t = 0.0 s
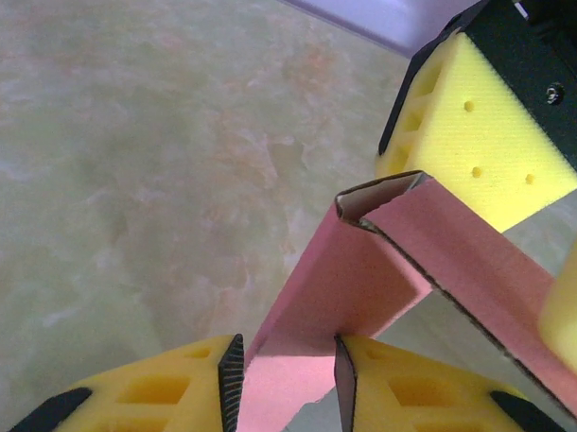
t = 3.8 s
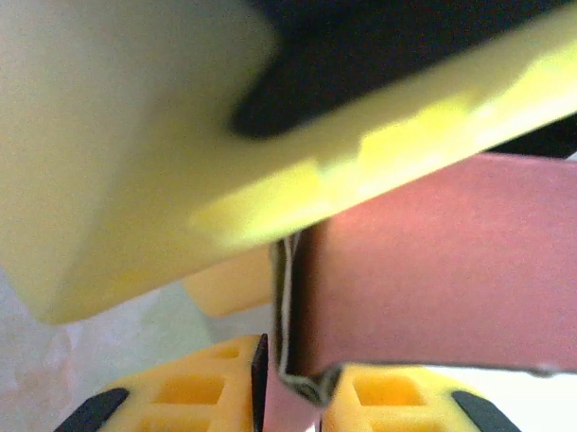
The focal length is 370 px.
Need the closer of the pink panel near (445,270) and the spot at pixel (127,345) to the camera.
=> It looks like the pink panel near (445,270) is nearer.
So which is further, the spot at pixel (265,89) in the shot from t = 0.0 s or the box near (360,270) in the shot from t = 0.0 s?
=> I think the spot at pixel (265,89) in the shot from t = 0.0 s.
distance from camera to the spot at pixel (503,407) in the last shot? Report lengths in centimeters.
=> That's 15.3 cm.
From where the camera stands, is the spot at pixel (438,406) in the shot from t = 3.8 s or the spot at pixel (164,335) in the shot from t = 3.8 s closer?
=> Closer: the spot at pixel (438,406) in the shot from t = 3.8 s
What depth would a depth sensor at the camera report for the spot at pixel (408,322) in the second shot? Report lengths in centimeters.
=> Around 4.9 cm.
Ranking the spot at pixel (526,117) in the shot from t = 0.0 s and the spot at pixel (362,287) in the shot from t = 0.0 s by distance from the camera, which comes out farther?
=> The spot at pixel (526,117) in the shot from t = 0.0 s.
